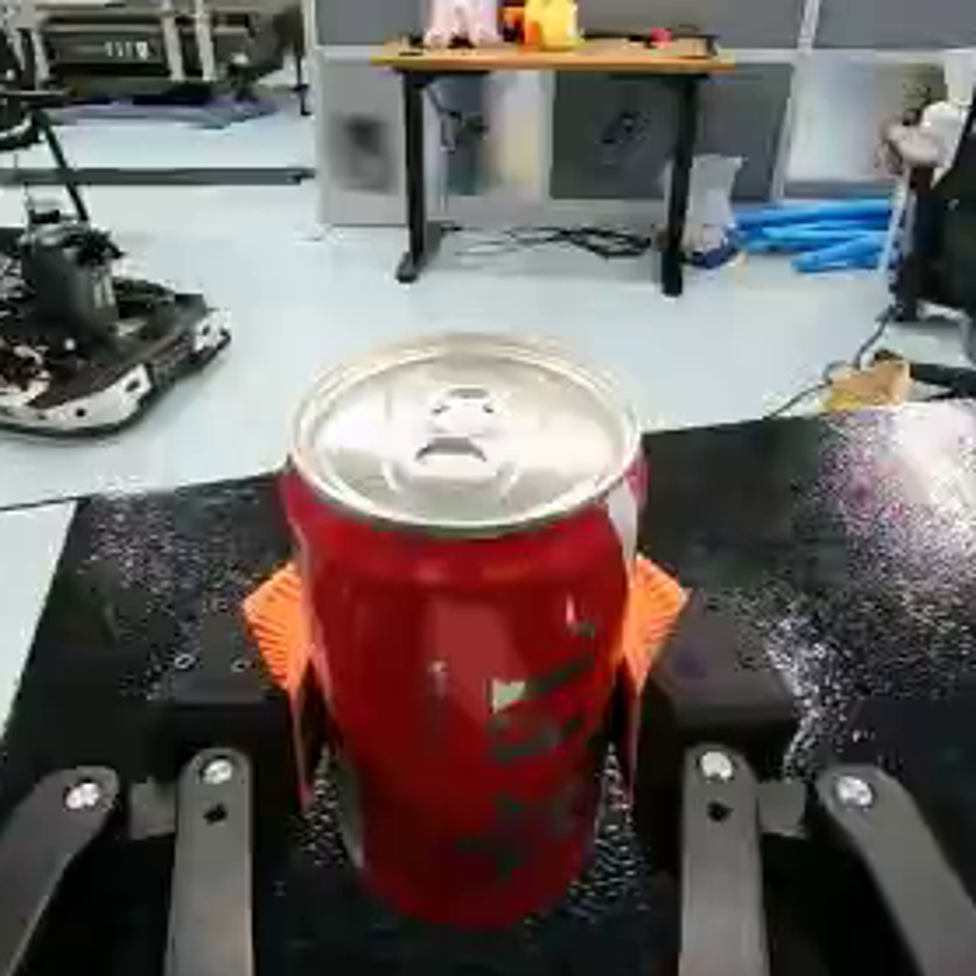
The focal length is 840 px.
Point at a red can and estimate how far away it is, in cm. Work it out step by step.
Location: (463, 488)
Edges: (310, 607), (618, 651)
Size in pixels = √((618 - 310)² + (651 - 607)²) = 311 px
True size ≈ 4.9 cm
Depth = focal length × true size / size in pixels = 840 × 4.9 / 311 = 13.2 cm
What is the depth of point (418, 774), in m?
0.140
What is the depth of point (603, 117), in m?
2.929
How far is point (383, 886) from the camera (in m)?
0.167
